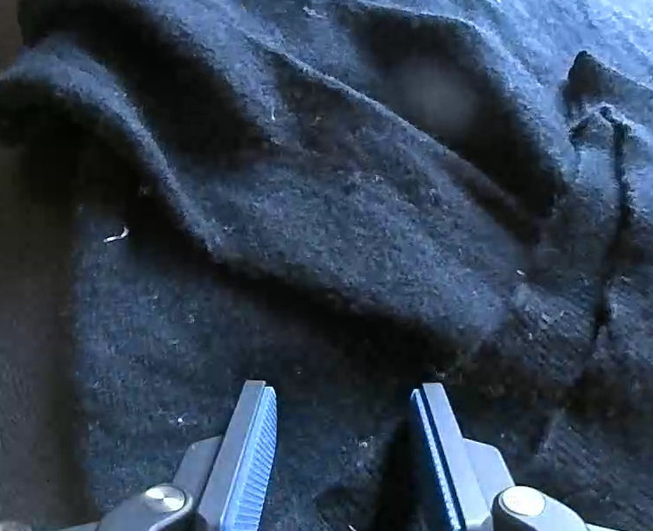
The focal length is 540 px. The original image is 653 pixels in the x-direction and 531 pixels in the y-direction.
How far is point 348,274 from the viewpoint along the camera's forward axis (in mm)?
122

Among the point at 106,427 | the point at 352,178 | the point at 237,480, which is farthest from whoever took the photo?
the point at 352,178

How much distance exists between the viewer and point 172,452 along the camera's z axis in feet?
0.349

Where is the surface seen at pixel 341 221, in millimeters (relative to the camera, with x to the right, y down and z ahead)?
(4, -11, 130)

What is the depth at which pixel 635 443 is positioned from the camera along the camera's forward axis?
116 mm

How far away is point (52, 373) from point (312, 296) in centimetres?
6.7

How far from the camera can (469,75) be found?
0.158 meters

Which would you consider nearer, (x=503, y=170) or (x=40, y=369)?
(x=40, y=369)

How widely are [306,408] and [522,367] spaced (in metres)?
0.053

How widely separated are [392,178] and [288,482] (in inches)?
3.14

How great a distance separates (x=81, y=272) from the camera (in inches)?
4.79

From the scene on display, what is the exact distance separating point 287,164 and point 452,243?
4.7cm

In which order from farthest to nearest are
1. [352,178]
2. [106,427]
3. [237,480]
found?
[352,178] → [106,427] → [237,480]

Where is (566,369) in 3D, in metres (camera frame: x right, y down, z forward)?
(0.060, 0.026, 0.124)

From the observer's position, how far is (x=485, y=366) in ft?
0.402

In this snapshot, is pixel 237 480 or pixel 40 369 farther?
pixel 40 369

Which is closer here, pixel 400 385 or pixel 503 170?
pixel 400 385

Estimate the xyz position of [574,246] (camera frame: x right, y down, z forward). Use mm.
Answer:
(70, -5, 140)

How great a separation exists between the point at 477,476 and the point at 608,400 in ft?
0.202

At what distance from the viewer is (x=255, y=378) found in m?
0.117

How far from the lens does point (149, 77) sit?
0.136 metres

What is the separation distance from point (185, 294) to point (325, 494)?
55mm

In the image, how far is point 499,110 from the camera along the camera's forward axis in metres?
0.154
